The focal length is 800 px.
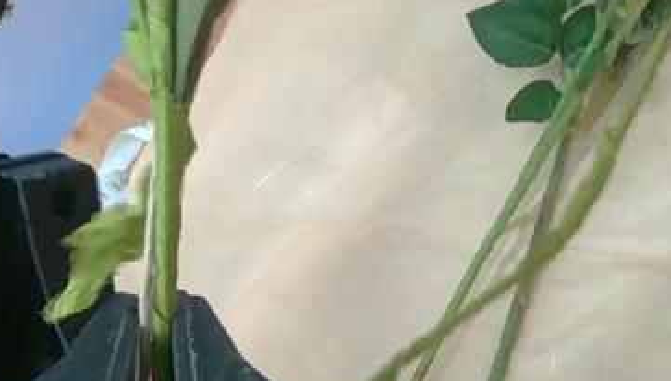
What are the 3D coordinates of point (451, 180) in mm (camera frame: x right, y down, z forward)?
(55, -5, 420)

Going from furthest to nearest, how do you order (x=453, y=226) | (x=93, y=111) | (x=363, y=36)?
(x=93, y=111), (x=363, y=36), (x=453, y=226)

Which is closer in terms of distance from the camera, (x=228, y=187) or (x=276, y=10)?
(x=228, y=187)

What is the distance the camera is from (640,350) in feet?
1.086

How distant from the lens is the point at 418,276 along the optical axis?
403 millimetres

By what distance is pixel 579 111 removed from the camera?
38.9 cm

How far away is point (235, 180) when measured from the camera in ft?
1.672

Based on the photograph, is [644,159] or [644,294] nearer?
[644,294]

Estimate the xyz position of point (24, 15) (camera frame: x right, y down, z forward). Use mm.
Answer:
(-267, -153, 652)

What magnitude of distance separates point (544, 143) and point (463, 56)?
0.304 feet

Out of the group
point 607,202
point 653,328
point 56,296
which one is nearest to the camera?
point 56,296

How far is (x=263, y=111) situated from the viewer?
522mm

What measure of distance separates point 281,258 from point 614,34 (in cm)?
19.9

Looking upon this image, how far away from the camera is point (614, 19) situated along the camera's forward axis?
38.6cm

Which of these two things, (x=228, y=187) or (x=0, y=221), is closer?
(x=0, y=221)

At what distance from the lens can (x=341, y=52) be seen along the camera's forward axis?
50.7 cm

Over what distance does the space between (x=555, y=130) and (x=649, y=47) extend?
0.059 metres

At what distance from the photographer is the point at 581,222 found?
372mm

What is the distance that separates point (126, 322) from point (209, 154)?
42.1 centimetres

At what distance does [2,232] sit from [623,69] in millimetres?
309

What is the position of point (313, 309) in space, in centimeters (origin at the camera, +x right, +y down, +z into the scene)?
(-1.3, 6.4, 43.0)

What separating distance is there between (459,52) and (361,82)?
60 millimetres

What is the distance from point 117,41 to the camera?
710 millimetres
